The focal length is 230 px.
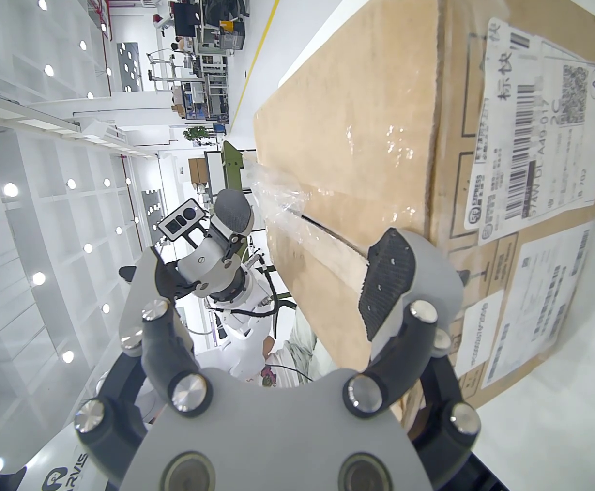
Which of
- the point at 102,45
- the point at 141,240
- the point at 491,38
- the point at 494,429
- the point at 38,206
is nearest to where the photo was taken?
the point at 491,38

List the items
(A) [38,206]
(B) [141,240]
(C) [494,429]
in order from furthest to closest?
(B) [141,240] > (A) [38,206] > (C) [494,429]

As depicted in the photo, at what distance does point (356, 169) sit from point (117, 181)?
27.182 feet

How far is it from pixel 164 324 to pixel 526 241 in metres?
0.163

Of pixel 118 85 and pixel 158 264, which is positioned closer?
pixel 158 264

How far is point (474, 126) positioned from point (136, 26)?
790.2 cm

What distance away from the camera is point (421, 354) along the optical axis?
0.065 meters

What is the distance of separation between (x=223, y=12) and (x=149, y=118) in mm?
3518

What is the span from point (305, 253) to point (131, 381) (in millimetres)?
175

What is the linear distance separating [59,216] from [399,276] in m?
6.695

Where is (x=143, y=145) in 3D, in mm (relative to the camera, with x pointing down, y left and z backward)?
(-2892, 4521, -6285)

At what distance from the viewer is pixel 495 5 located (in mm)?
68

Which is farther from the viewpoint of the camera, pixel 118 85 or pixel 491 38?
pixel 118 85

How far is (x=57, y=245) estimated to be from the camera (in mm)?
4285

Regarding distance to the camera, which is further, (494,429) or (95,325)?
(95,325)

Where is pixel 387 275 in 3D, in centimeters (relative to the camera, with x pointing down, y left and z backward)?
(1.1, -3.3, -8.6)

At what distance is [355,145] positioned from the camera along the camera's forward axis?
4.57 inches

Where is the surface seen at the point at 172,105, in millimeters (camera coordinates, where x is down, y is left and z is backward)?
(-3341, 3004, -5113)

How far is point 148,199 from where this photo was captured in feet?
21.727

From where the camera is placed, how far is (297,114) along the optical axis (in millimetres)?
175

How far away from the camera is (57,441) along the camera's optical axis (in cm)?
30.8

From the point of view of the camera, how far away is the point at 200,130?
5.657 meters

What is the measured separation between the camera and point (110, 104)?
487.8cm
